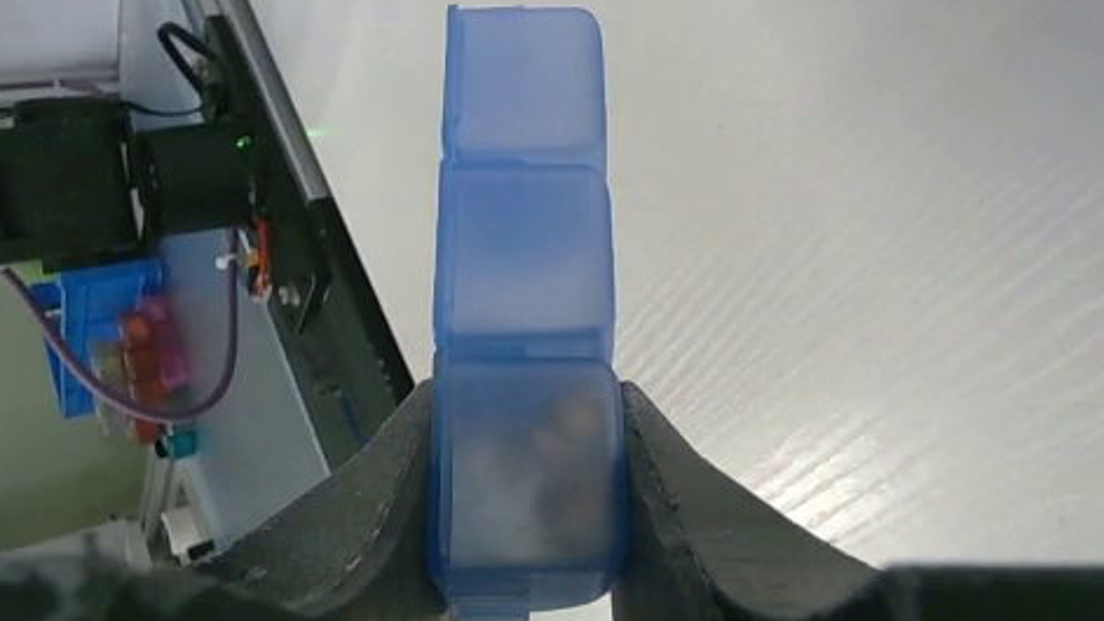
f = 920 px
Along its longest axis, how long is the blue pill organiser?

82 mm

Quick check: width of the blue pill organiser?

22 mm

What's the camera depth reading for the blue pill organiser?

107 mm

